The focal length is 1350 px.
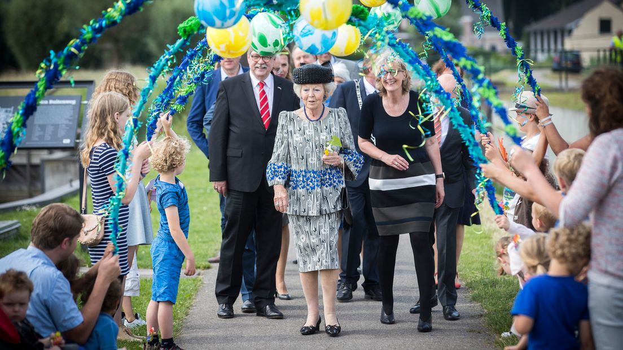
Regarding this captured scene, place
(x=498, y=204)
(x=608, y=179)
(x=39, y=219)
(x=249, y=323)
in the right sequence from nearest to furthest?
(x=608, y=179), (x=39, y=219), (x=498, y=204), (x=249, y=323)

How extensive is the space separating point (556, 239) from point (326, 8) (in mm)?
1862

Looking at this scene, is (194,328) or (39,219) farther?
(194,328)

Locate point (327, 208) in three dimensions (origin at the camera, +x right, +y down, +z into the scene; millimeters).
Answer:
(121, 263, 10586)

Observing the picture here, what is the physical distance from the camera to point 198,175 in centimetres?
3064

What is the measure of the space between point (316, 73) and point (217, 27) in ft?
9.92

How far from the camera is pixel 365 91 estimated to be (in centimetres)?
1272

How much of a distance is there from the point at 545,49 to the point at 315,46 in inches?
1605

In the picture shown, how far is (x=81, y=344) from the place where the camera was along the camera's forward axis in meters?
7.23

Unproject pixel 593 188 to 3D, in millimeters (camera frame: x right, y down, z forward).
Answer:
(1238, 61, 5945)

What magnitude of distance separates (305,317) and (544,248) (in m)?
4.86

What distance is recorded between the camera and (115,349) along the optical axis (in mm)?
7480

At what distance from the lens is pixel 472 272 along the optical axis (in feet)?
47.2

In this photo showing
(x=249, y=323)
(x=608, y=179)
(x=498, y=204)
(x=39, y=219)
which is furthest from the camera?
(x=249, y=323)

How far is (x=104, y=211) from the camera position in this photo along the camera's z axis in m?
9.20

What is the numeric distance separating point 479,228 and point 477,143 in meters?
10.0

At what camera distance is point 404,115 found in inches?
420

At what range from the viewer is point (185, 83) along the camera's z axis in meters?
10.3

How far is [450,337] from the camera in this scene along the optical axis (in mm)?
10437

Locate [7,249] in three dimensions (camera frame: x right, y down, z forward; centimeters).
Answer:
(-362, 88, 1611)

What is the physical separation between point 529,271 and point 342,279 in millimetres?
5755

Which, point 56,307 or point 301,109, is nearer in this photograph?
point 56,307

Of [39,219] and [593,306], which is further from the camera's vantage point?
[39,219]
